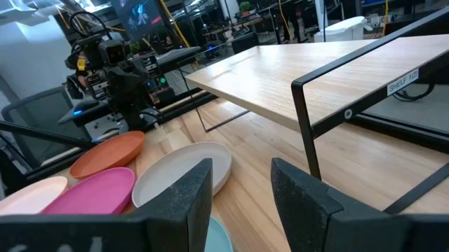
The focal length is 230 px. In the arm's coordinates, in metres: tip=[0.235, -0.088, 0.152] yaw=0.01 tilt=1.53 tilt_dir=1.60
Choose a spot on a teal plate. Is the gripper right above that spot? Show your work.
Teal plate: at (219, 234)
Where the gripper would land: below the picture
Offset right in the picture ≈ -0.068 m
Offset up in the picture ≈ 0.113 m
Picture right, in the arm's axes = (cos(yaw), sin(yaw)) = (cos(0.01), sin(0.01)) = (1.000, 0.010)
Picture up, in the arm's axes = (-sin(yaw), cos(yaw)) = (-0.010, 1.000)
Move = offset right * picture right + offset up * picture up = -0.068 * (1.000, 0.010) + 0.113 * (-0.010, 1.000) = (-0.069, 0.112) m
New position = tip + move = (0.235, -0.088) + (-0.069, 0.112) = (0.166, 0.024) m
Distance to move = sqrt((-0.069)^2 + 0.112^2) = 0.132 m
Lined up (within 0.02 m)? 0.132 >= 0.02, so no
